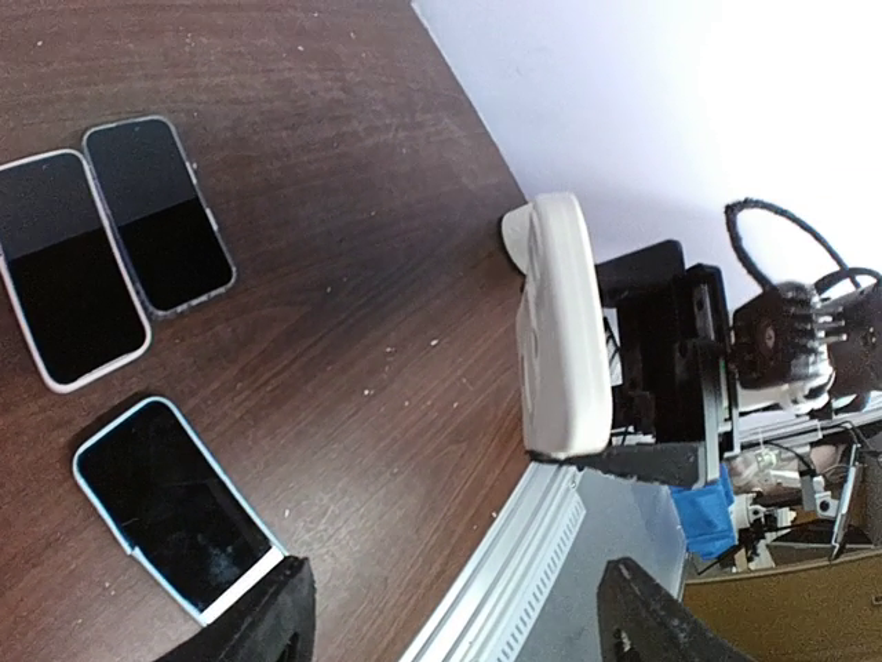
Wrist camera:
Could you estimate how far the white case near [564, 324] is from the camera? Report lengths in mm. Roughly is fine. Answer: 114 millimeters or so.
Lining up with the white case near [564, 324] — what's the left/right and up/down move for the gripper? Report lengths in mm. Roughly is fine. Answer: Jog 26 millimeters to the right and 45 millimeters up.
